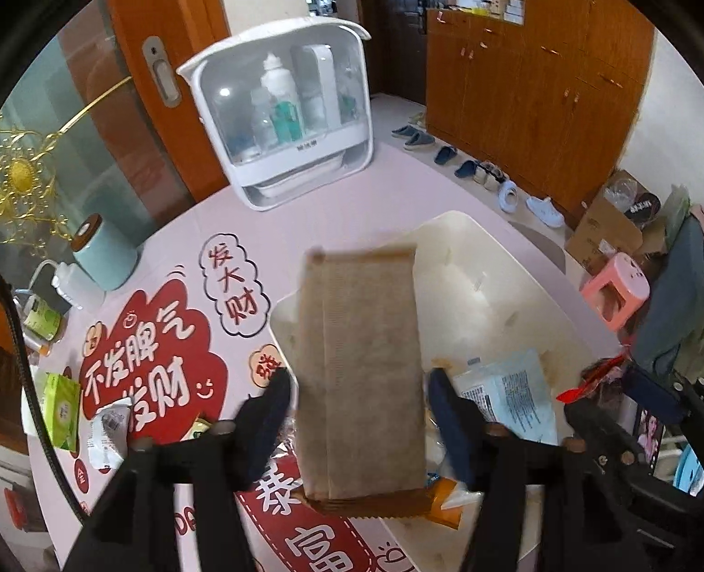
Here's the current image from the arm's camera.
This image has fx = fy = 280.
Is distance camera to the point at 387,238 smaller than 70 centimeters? Yes.
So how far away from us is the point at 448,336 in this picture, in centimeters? 31.3 centimeters.
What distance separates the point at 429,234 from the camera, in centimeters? 31.0 centimeters.
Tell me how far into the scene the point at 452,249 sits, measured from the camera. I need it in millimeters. 344 millimeters.
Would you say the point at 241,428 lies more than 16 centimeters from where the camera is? No.
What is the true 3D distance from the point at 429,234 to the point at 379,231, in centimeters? 11.8 centimeters.
